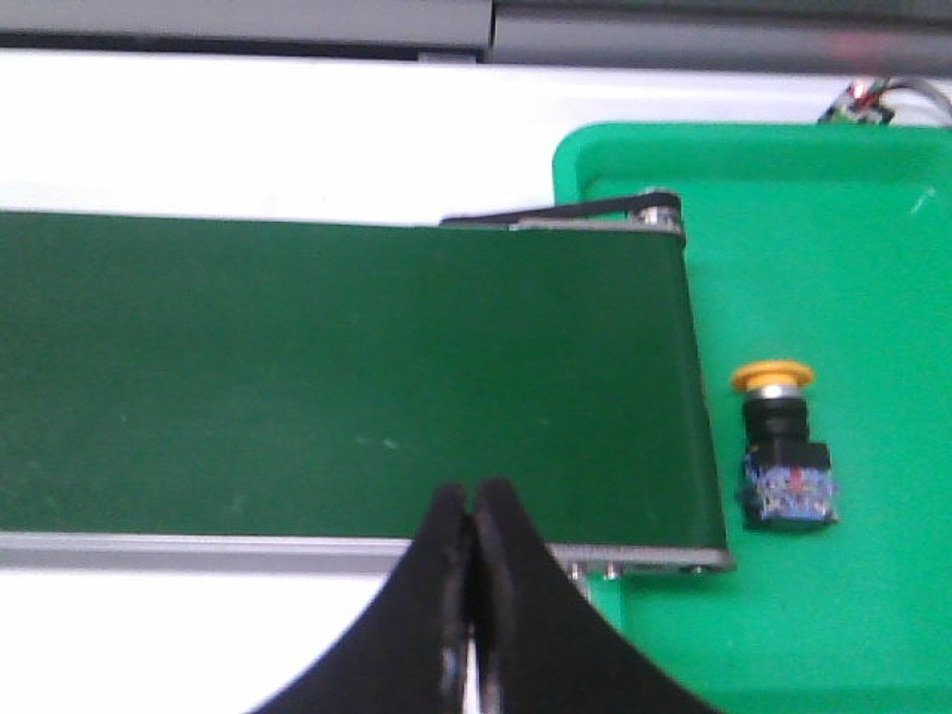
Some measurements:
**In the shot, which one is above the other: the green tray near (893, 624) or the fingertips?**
the fingertips

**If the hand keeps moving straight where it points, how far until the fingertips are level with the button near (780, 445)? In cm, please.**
20 centimeters

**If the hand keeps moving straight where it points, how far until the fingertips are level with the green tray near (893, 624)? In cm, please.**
16 centimeters

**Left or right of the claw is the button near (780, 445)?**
right

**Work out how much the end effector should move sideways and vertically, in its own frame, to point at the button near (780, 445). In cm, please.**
right: 13 centimeters / down: 9 centimeters

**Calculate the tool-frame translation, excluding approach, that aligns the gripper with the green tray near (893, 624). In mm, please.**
right: 181 millimeters / down: 160 millimeters

